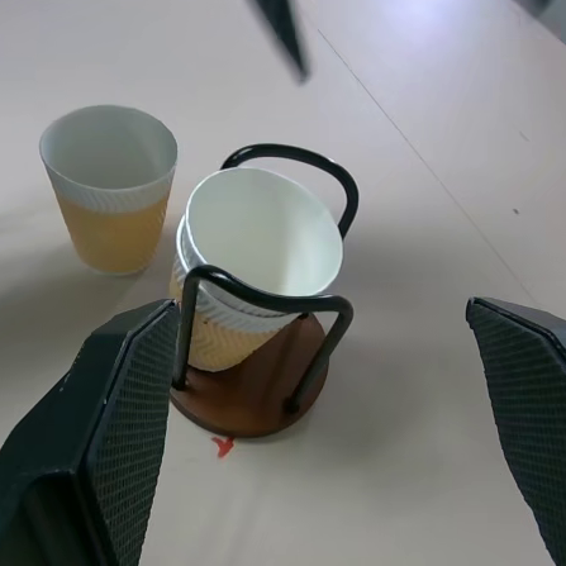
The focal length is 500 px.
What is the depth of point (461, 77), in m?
0.58
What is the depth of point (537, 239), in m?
0.43
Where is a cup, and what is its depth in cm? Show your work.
Pixel: (106, 155)
Endpoints: (93, 106), (149, 263)
Size in pixels = √((149 − 93)² + (263 − 106)²) = 167 px
Real size ≈ 9.9 cm
Depth = focal length × real size ÷ size in pixels = 500 × 9.9 ÷ 167 = 29.6 cm
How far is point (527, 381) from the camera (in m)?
0.08
